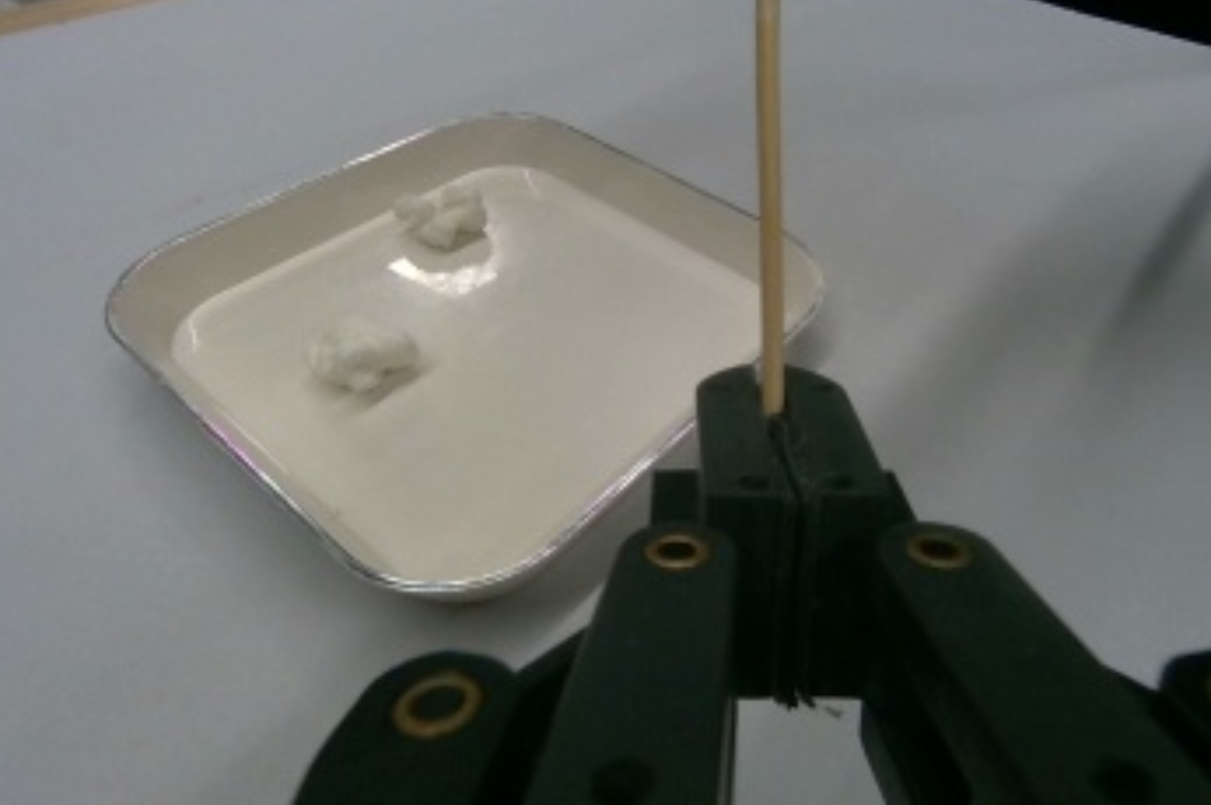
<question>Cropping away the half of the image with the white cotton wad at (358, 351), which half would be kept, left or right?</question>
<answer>Right.</answer>
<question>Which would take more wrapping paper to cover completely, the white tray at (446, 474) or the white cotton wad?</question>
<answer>The white tray.</answer>
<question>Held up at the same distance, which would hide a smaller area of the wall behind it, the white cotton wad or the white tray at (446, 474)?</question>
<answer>The white cotton wad.</answer>
